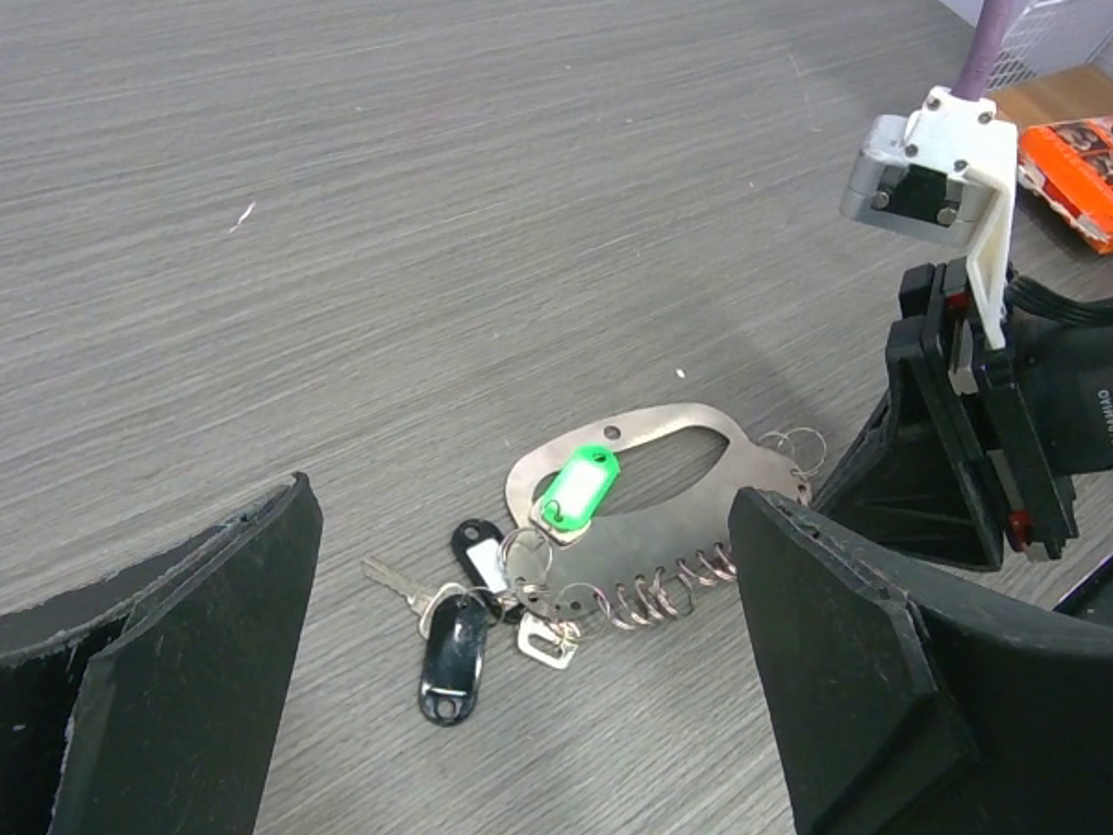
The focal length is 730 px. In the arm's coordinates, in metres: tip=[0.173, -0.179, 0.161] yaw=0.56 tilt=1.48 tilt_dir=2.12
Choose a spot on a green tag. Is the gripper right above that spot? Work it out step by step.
Green tag: at (578, 489)
Going straight down, the gripper lands at: (462, 688)
Gap right in the picture ≈ 0.045 m
Gap up in the picture ≈ 0.084 m
Picture right, in the arm's axes = (cos(yaw), sin(yaw)) = (cos(0.56), sin(0.56)) = (0.847, 0.531)
Picture up, in the arm's axes = (-sin(yaw), cos(yaw)) = (-0.531, 0.847)
Move = gap right · picture right + gap up · picture up = 0.045 · (0.847, 0.531) + 0.084 · (-0.531, 0.847) = (-0.006, 0.095) m
Goal = tip + move = (0.173, -0.179) + (-0.006, 0.095) = (0.167, -0.084) m
Distance to move = √((-0.006)² + 0.095²) = 0.095 m
Lined up (within 0.02 m)? 0.095 ≥ 0.02, so no
